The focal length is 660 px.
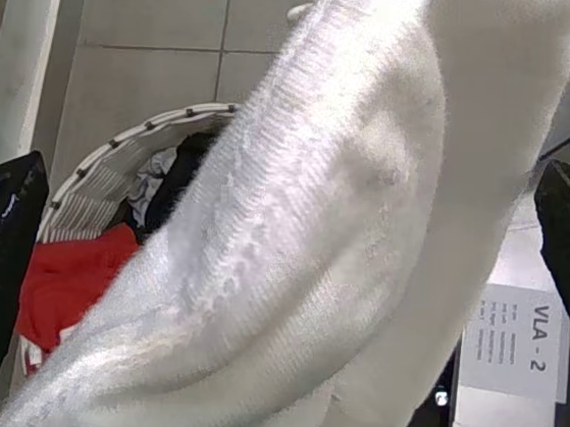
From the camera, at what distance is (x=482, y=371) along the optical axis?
637mm

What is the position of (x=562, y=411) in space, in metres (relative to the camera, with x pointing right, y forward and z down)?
(0.252, 0.629, 0.180)

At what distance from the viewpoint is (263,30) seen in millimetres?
1015

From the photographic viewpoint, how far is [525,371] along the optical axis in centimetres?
63.6

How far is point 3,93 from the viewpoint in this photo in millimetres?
846

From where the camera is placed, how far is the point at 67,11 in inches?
39.08

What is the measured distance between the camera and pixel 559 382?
63.4 centimetres

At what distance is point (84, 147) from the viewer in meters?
0.980

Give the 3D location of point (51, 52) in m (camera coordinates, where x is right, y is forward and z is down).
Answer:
(-0.344, 0.952, -0.238)

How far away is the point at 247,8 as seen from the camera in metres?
1.025

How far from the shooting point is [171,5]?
1.034 metres

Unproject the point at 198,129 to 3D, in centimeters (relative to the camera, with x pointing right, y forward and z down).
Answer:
(-8.3, 63.1, -8.0)
